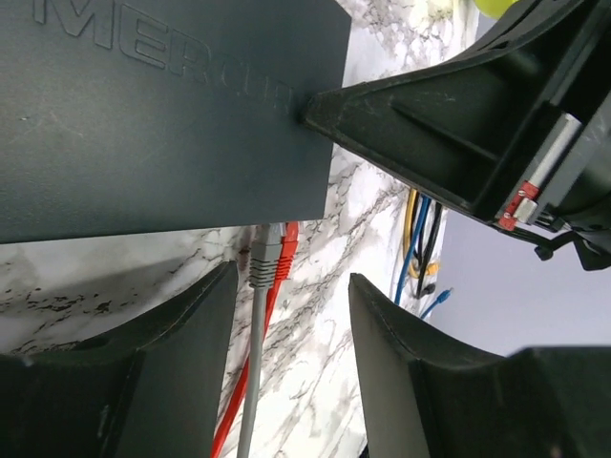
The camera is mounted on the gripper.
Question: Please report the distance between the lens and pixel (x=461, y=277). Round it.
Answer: about 70 cm

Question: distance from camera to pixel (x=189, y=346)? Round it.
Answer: about 9 cm

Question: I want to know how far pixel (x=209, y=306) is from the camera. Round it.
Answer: about 11 cm

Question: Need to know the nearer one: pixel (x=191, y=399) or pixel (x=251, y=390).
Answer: pixel (x=191, y=399)

